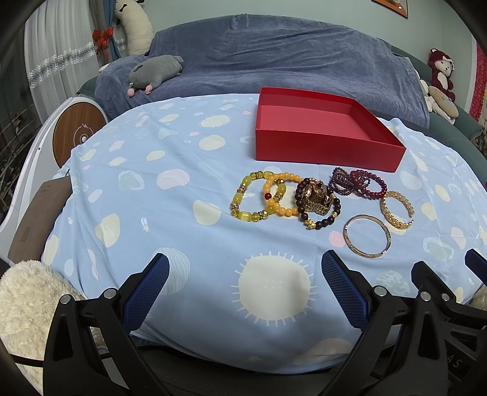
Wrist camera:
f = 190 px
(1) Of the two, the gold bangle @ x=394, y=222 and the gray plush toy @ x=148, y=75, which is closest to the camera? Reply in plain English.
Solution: It's the gold bangle.
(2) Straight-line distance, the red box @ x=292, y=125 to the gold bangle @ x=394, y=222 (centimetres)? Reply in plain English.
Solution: approx 25.3 cm
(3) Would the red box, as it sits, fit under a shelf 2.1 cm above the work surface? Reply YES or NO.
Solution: NO.
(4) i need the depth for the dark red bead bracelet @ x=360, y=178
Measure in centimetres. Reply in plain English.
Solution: Approximately 21.0 cm.
